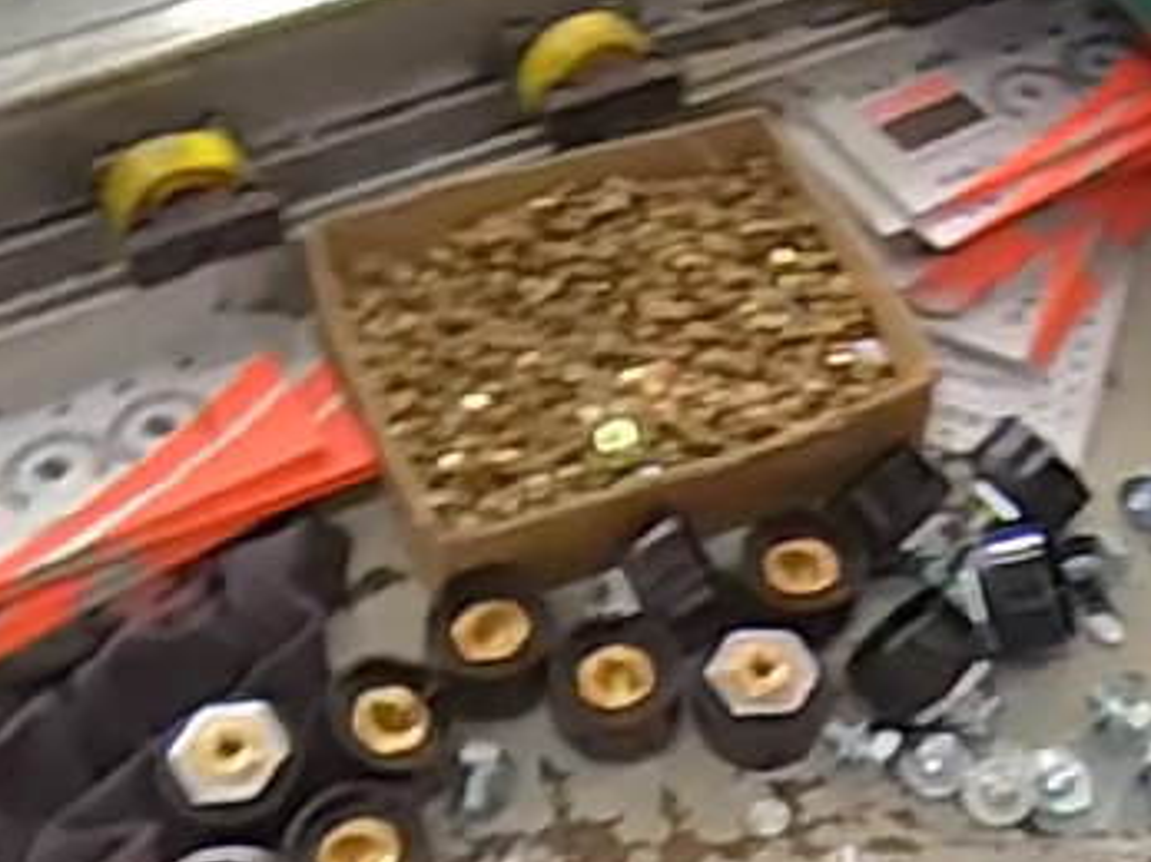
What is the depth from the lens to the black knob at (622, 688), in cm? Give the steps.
Opposite edges: (614, 616), (614, 763)
True size across the view: about 4.2 cm
Apparent size = 763 - 616 = 147 px
Focal length: about 1840 px
Depth = focal length * true size / apparent size = 1840 * 4.2 / 147 = 52.6 cm
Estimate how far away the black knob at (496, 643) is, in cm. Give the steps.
Opposite edges: (488, 567), (488, 720)
True size across the view: about 4.5 cm
Apparent size = 720 - 567 = 153 px
Depth = focal length * true size / apparent size = 1840 * 4.5 / 153 = 54.1 cm
